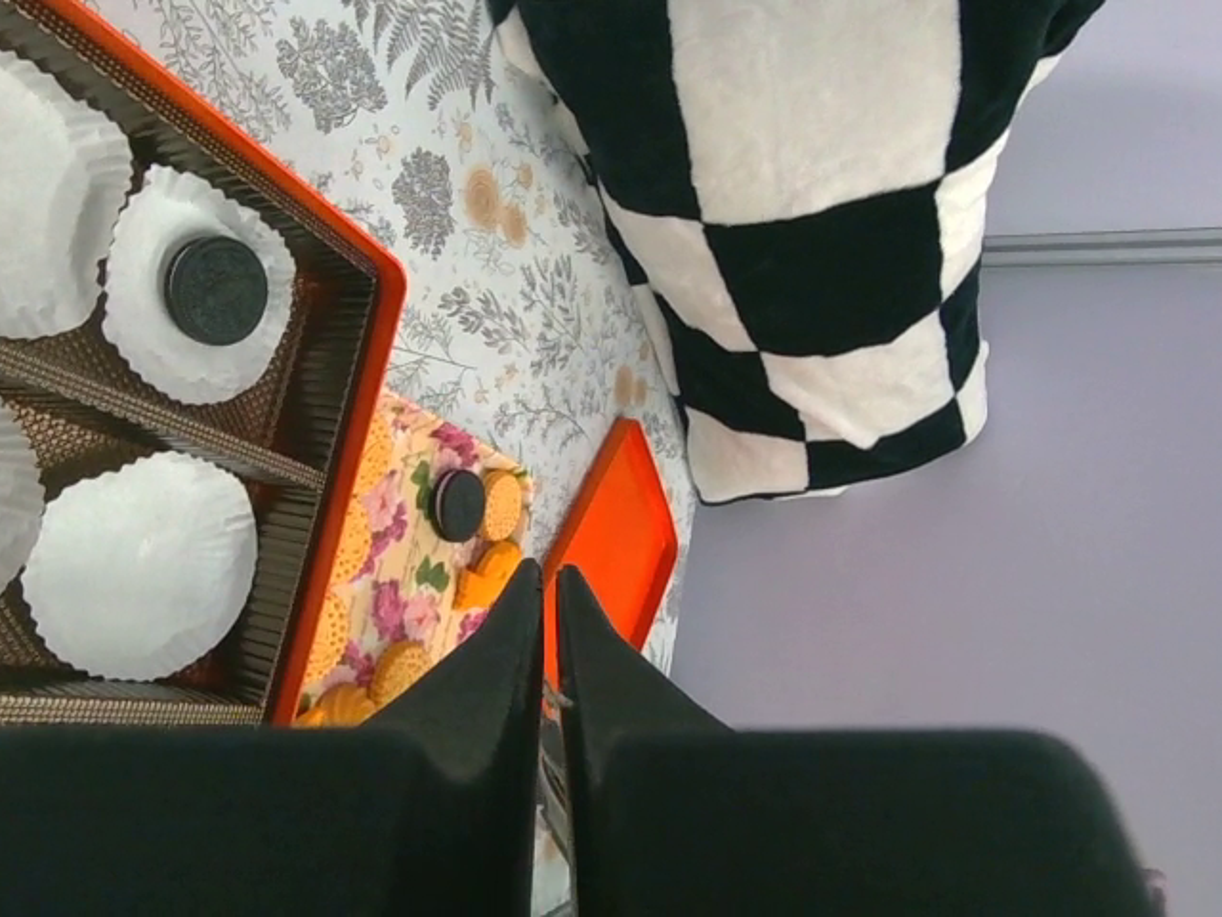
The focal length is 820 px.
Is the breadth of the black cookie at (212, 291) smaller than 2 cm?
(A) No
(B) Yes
A
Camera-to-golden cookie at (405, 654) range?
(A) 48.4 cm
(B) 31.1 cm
A
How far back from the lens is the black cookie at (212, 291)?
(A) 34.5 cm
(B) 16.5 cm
A
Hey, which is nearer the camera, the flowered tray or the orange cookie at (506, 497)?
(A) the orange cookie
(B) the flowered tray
B
